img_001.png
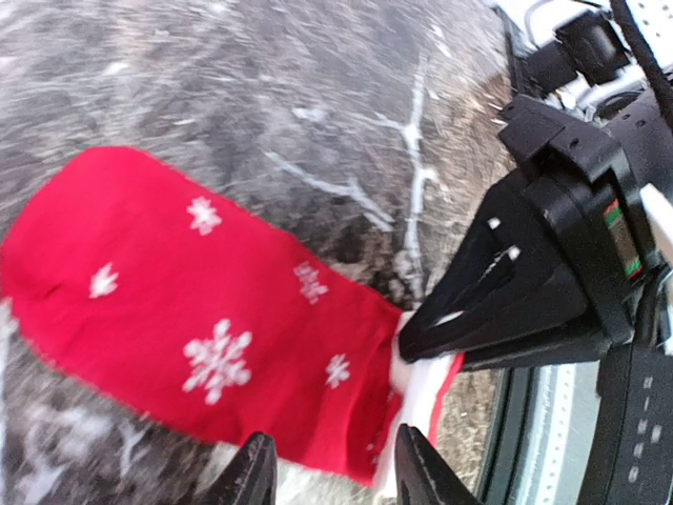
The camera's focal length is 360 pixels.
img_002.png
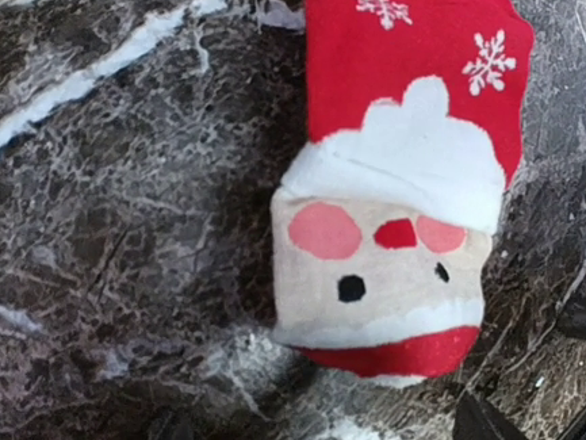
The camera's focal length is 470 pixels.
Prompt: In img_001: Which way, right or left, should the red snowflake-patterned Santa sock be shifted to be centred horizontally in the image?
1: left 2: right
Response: 2

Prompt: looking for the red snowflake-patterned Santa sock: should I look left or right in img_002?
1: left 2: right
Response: 2

